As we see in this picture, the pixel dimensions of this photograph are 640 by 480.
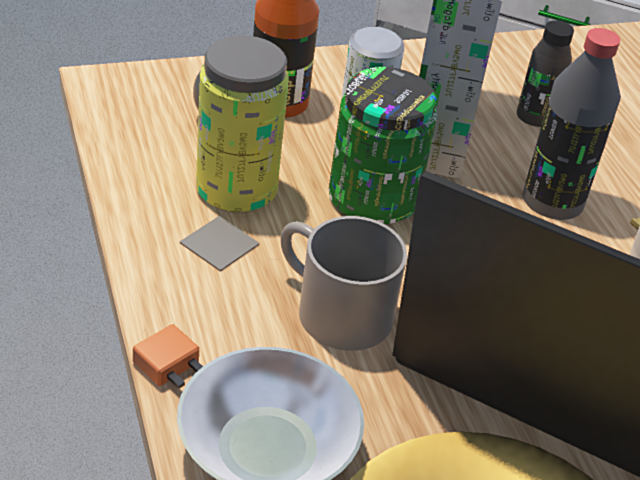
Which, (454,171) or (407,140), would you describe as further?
(454,171)

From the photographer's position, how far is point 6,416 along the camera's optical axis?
6.387 ft

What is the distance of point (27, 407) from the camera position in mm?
1965

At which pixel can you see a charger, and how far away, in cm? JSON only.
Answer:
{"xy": [167, 356], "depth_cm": 92.6}

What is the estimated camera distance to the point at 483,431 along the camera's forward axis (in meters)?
0.928

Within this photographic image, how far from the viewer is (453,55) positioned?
1.076 meters

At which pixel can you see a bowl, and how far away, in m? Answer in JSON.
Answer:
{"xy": [270, 417], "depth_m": 0.911}

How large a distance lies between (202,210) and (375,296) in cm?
23.1

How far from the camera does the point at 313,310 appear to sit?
3.170 feet

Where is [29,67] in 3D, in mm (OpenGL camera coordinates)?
(-679, 403, -2700)

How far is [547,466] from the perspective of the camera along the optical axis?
890 millimetres

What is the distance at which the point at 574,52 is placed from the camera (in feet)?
4.498

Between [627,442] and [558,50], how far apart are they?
18.32 inches

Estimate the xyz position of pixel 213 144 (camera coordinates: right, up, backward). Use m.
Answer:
(-0.096, 0.086, -1.044)

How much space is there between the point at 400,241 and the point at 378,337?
0.084m

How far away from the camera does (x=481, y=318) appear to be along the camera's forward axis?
0.878m

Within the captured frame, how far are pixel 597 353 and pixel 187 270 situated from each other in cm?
37.7

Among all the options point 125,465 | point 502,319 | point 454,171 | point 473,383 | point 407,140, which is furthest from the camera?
point 125,465

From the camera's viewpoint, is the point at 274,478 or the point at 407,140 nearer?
the point at 274,478
